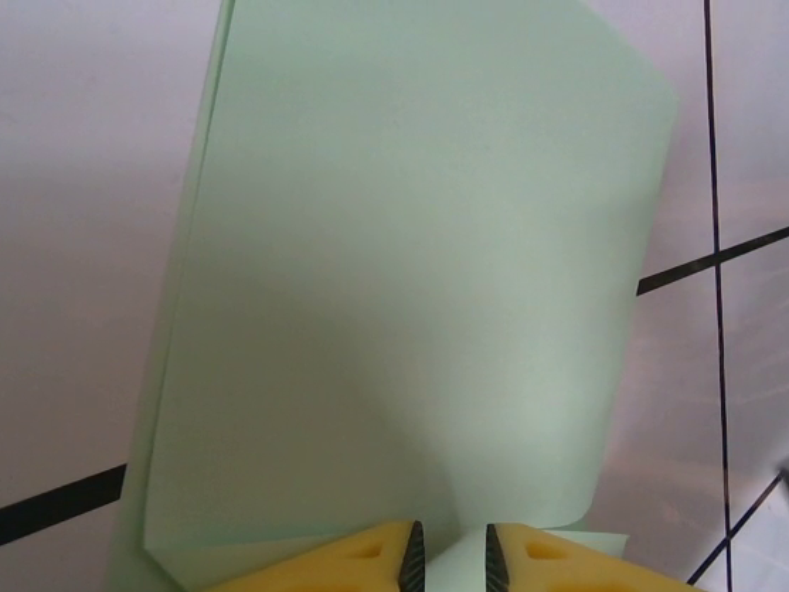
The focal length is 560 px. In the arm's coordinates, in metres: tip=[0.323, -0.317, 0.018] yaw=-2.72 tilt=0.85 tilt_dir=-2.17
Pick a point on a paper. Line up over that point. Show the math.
Paper: at (400, 303)
Where the gripper would land: (418, 531)
Error right in the picture ≈ -0.005 m
Error up in the picture ≈ 0.041 m
Picture right, in the arm's axes = (cos(yaw), sin(yaw)) = (cos(-2.72), sin(-2.72)) = (-0.912, -0.409)
Picture up, in the arm's axes = (-sin(yaw), cos(yaw)) = (0.409, -0.912)
Move = error right * picture right + error up * picture up = -0.005 * (-0.912, -0.409) + 0.041 * (0.409, -0.912) = (0.021, -0.035) m
Target = tip + move = (0.323, -0.317) + (0.021, -0.035) = (0.344, -0.352) m
Distance to move = sqrt(0.021^2 + (-0.035)^2) = 0.041 m
Lined up before moving (within 0.02 m)? 0.041 >= 0.02, so no
